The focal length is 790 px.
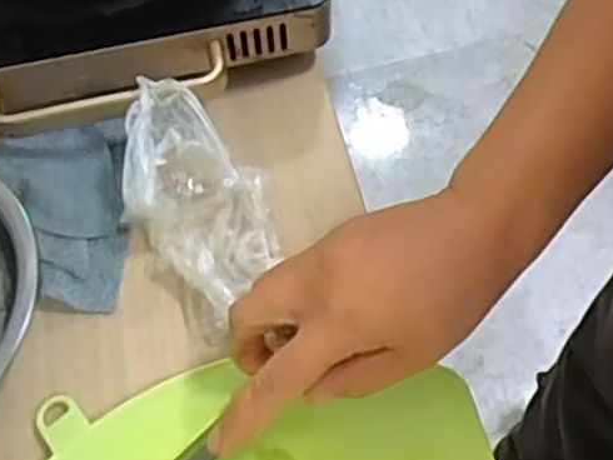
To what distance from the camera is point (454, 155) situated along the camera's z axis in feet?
4.485

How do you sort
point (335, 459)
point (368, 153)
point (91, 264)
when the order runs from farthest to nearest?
point (368, 153)
point (91, 264)
point (335, 459)

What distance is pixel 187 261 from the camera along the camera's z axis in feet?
1.404

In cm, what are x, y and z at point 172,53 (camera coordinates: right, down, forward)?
(-8.0, -10.6, 46.4)

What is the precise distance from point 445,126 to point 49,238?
1058 millimetres

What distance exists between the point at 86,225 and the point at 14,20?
127 millimetres

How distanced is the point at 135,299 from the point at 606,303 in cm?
48.7

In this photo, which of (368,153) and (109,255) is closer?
(109,255)

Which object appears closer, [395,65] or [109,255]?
[109,255]

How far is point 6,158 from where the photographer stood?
463 mm

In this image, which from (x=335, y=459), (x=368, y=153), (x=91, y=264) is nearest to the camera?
(x=335, y=459)

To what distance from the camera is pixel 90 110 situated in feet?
1.472

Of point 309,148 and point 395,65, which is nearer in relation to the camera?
point 309,148

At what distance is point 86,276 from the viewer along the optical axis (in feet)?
1.461

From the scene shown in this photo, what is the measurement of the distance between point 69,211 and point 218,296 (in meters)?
0.108

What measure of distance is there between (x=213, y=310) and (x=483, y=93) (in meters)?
1.122

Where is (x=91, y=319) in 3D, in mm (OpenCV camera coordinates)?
(-114, 46, 439)

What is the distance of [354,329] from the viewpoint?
1.136 ft

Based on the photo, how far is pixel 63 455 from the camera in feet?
1.326

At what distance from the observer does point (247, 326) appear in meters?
0.372

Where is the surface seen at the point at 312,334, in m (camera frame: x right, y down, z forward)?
(0.003, 0.044, 0.350)

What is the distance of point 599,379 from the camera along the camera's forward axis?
2.492 feet

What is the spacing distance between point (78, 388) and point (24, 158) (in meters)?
0.140
